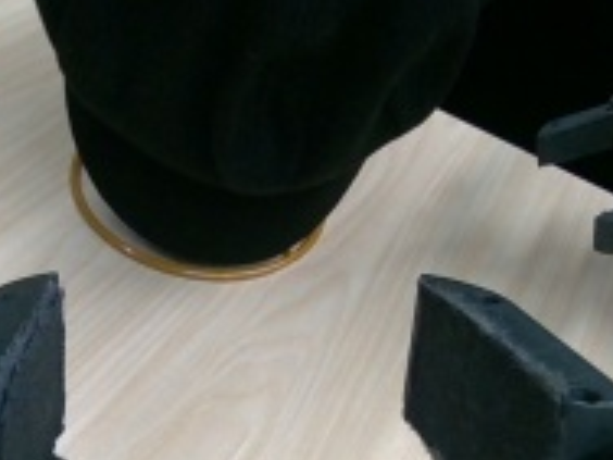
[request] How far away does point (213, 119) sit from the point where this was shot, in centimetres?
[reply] 28.8 centimetres
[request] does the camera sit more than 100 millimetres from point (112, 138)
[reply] yes
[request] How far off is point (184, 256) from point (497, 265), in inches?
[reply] 8.0 inches
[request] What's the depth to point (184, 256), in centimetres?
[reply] 37.7 centimetres
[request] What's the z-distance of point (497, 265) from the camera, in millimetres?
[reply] 469 millimetres
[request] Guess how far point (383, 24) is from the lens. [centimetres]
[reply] 28.0 centimetres
